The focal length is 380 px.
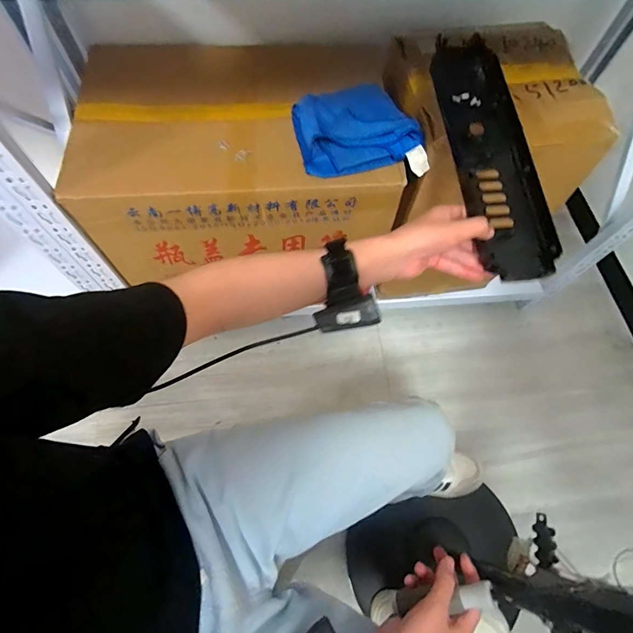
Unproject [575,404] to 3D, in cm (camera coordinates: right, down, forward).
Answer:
(77.3, 26.3, 116.0)

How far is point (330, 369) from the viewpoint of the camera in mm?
1148

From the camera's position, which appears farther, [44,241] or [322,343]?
[322,343]

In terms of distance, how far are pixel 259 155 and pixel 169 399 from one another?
683 mm

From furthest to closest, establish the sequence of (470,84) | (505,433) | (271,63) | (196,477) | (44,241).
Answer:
1. (505,433)
2. (271,63)
3. (44,241)
4. (470,84)
5. (196,477)

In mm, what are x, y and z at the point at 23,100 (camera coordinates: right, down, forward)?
(-548, -405, 705)

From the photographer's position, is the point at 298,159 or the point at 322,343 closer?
the point at 298,159

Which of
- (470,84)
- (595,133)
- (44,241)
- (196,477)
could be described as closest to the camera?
(196,477)

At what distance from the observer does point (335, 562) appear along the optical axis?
928 millimetres

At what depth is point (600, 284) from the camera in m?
1.353

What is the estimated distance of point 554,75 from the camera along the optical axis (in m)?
0.666

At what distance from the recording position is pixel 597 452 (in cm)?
110.4

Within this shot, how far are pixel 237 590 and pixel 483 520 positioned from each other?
2.061 feet

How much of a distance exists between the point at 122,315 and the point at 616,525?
1.308 m

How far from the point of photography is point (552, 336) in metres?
1.267

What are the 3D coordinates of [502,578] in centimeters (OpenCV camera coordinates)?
(29.2, 41.1, 61.3)

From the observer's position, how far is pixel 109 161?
0.641 meters

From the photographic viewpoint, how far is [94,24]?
0.715 metres

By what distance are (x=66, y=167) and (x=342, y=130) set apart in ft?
1.531

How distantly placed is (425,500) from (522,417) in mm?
417

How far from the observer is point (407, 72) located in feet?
2.213

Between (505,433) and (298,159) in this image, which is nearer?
(298,159)

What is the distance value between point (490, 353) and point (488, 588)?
0.891 m
